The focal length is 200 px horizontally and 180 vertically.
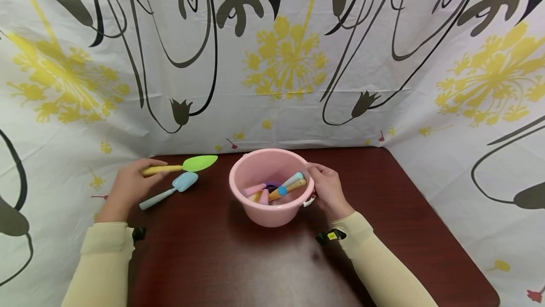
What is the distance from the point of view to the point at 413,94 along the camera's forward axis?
65.8 centimetres

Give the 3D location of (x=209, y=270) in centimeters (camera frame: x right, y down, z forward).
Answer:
(-14.8, 33.3, 51.9)

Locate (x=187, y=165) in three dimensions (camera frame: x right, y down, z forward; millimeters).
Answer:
(-233, 41, 586)

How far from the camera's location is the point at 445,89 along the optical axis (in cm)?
55.2

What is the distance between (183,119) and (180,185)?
0.25 metres

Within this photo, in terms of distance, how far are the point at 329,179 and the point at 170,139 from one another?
1.890ft

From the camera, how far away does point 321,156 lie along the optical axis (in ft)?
2.94

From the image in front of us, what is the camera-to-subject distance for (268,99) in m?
0.64

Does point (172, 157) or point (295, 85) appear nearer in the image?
point (295, 85)

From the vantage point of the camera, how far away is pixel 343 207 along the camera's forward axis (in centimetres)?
44.9

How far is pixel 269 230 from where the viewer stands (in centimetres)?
58.2

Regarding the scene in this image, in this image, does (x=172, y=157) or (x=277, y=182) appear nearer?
(x=277, y=182)

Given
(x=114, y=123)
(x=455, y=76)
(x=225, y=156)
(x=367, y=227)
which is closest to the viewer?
(x=367, y=227)

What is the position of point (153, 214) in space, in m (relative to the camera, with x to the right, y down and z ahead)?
(-0.368, 0.217, 0.651)

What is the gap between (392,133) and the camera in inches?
30.43

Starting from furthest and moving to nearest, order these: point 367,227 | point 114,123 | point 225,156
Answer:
point 225,156 → point 114,123 → point 367,227

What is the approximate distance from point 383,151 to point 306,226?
0.52 m

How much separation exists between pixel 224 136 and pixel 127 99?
1.027ft

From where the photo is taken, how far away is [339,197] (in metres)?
0.46

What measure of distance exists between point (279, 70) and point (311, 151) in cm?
43.9

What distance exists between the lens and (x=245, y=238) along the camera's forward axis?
569 millimetres

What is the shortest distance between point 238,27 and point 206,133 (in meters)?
0.38

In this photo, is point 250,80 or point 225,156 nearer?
point 250,80
